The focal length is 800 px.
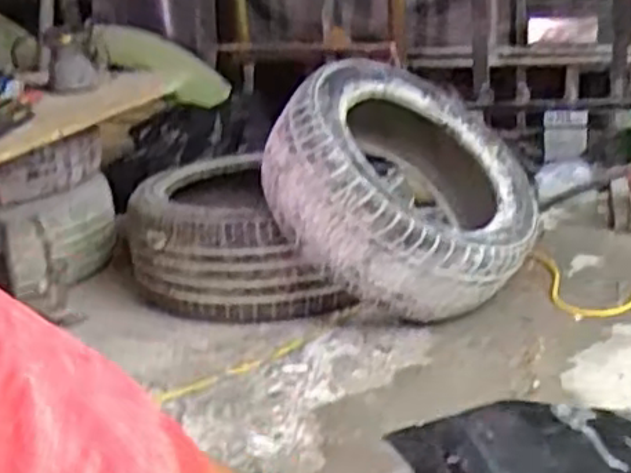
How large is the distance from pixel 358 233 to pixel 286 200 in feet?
0.559

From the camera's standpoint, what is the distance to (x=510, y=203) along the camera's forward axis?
180.4 cm

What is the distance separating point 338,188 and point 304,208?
3.66 inches

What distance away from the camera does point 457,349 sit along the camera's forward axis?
1564 mm

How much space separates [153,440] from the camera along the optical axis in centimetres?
28.2

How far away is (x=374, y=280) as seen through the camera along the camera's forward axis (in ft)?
5.016

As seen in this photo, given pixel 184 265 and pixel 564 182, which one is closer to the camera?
pixel 184 265

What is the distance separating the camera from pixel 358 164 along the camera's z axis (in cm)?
152.9

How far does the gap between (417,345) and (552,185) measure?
1.034 metres

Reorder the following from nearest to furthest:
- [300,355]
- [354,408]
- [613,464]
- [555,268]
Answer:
1. [613,464]
2. [354,408]
3. [300,355]
4. [555,268]

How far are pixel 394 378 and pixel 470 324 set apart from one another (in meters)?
0.277

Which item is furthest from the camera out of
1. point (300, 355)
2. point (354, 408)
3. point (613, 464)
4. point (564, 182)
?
point (564, 182)

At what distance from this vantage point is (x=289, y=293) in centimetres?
168.8

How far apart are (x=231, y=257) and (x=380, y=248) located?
0.359 m

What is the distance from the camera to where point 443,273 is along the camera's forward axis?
1.507 meters

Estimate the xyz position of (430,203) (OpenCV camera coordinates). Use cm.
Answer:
(28.2, -8.1, 194.6)

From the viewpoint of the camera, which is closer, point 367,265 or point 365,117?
point 367,265

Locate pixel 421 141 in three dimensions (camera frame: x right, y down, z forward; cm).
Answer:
(25.2, -22.5, 187.5)

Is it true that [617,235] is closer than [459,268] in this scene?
No

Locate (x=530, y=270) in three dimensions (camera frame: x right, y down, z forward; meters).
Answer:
(0.517, 0.084, 1.891)

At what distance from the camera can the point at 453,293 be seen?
5.087ft

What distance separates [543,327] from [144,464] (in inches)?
58.67

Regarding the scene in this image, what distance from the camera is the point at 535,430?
2.576 feet
